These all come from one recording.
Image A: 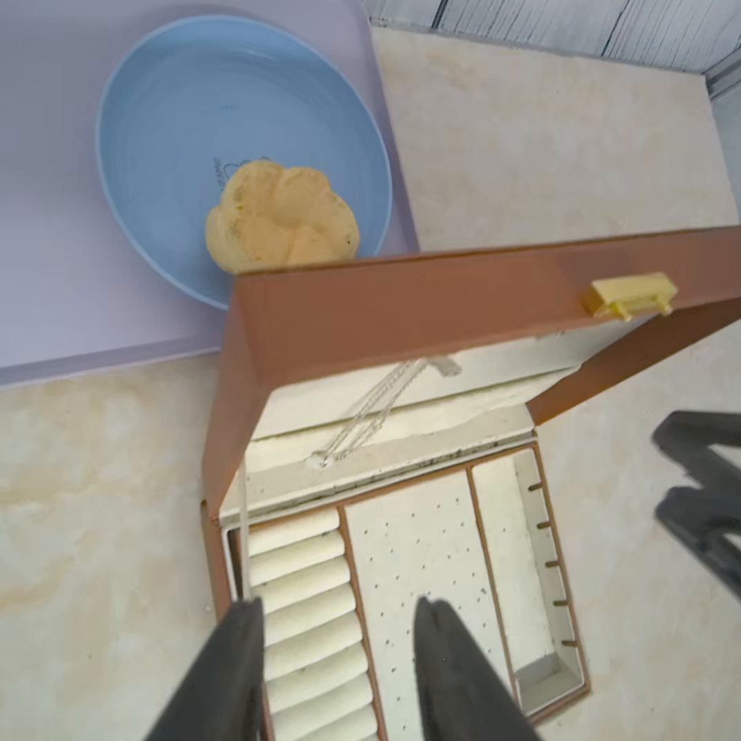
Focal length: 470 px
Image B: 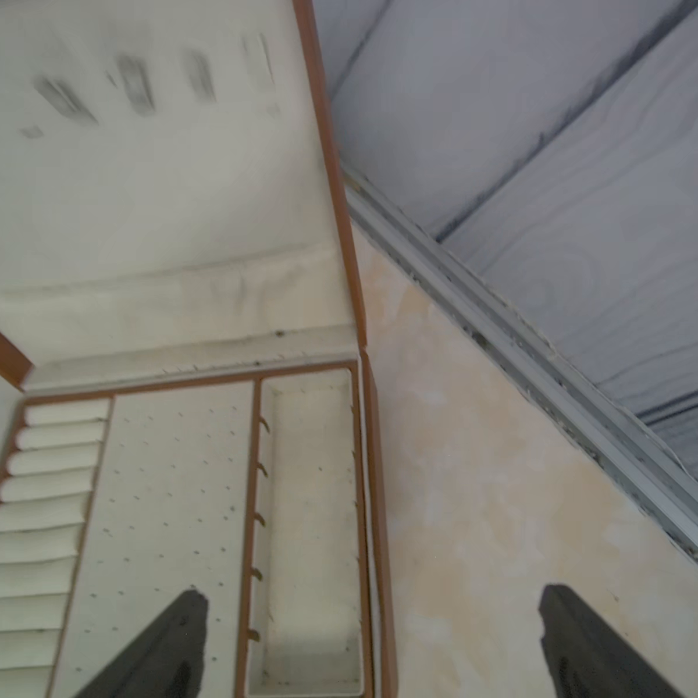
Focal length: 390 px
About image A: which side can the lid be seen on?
Right
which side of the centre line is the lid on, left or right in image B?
Left
